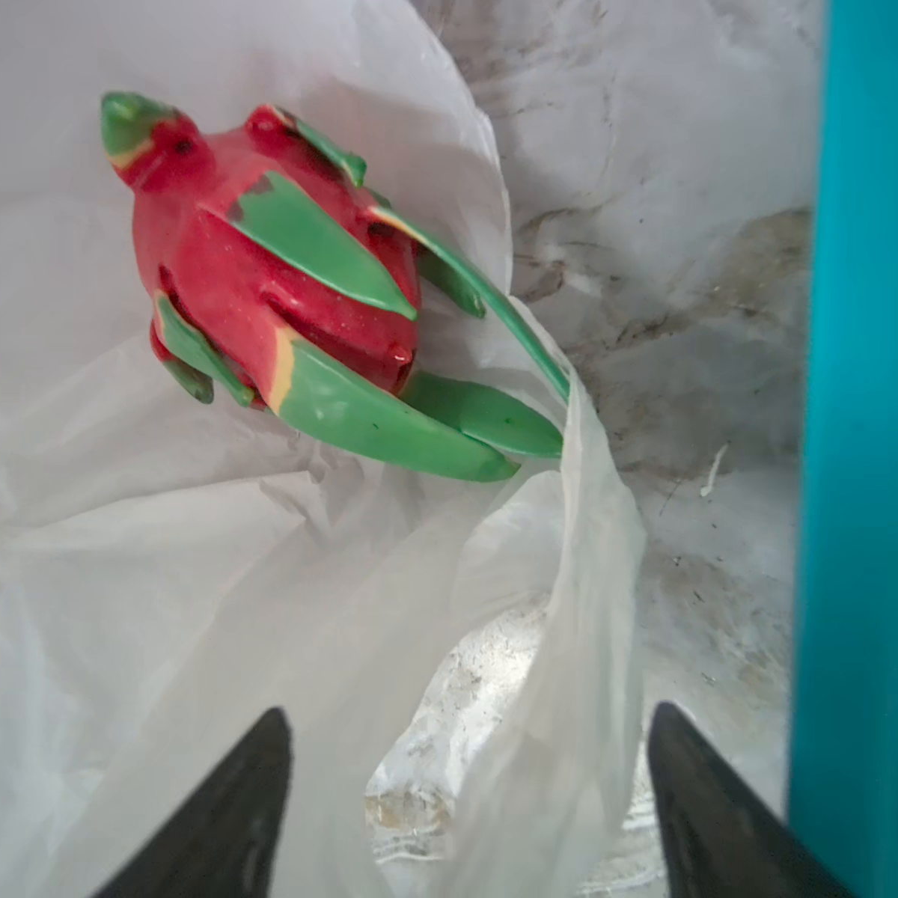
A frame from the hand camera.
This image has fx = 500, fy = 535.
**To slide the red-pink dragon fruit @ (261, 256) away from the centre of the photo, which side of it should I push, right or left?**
Right.

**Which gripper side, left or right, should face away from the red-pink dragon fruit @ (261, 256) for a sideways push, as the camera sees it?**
Right.

